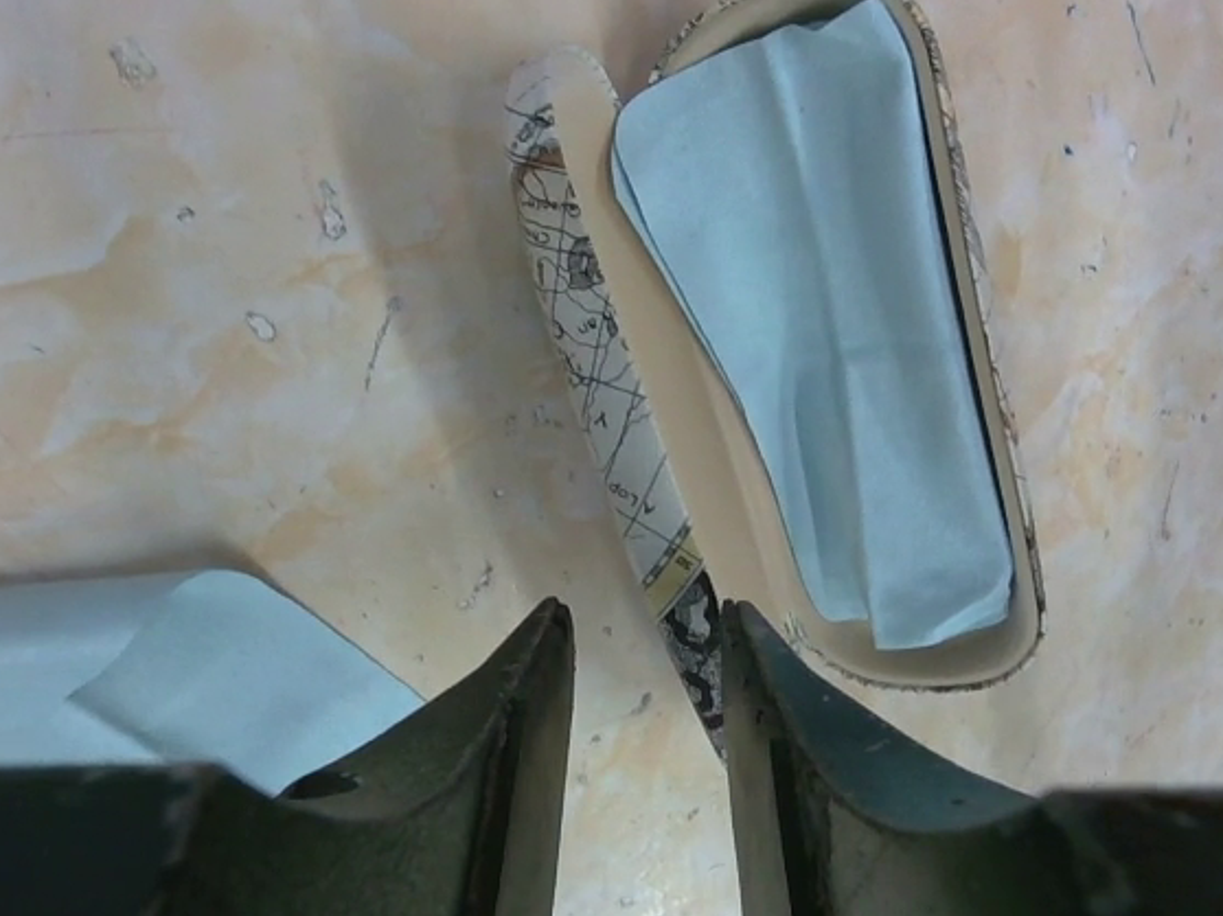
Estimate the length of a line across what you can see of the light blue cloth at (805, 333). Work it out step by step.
Physical span: about 12.6 cm
Endpoints: (747, 44), (863, 620)
Span in pixels = sqrt((863 - 747)^2 + (620 - 44)^2) = 588 px
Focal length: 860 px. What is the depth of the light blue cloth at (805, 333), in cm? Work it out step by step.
Distance = focal length * physical span / span in pixels = 860 * 12.6 / 588 = 18.4 cm
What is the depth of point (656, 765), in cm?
22.0
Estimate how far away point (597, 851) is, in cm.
21.7
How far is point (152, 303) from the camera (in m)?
0.153
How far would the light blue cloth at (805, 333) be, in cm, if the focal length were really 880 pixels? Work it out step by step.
Distance = focal length * physical span / span in pixels = 880 * 12.6 / 588 = 18.9 cm
